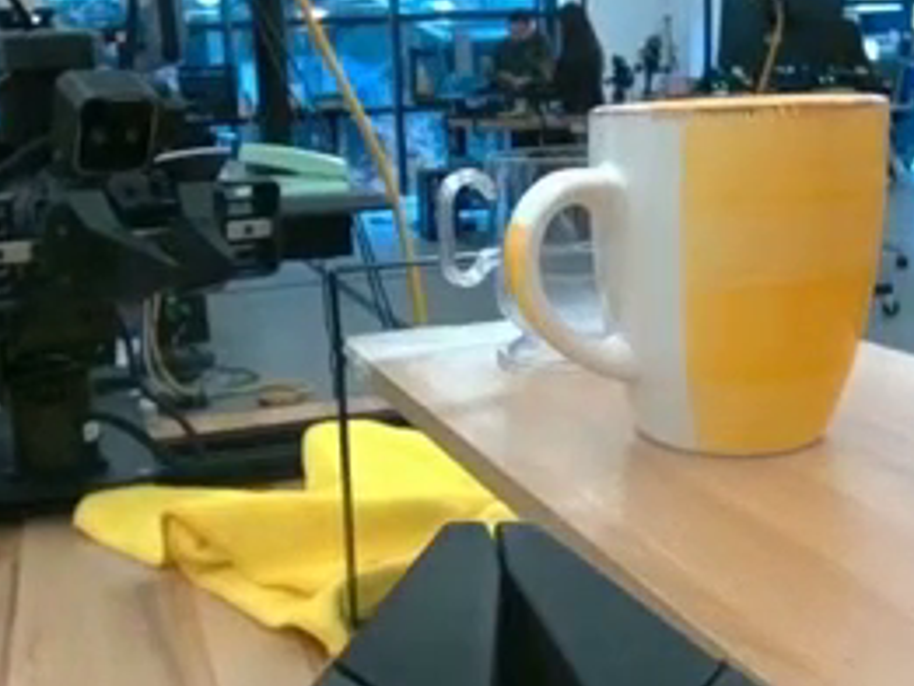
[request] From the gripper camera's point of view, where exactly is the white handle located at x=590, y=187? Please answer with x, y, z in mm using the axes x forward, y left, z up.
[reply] [325, -55, 53]
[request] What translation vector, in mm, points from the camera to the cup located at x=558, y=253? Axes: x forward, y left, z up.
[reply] [353, -50, 37]
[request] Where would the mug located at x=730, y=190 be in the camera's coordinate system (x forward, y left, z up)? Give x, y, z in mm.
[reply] [302, -89, 48]
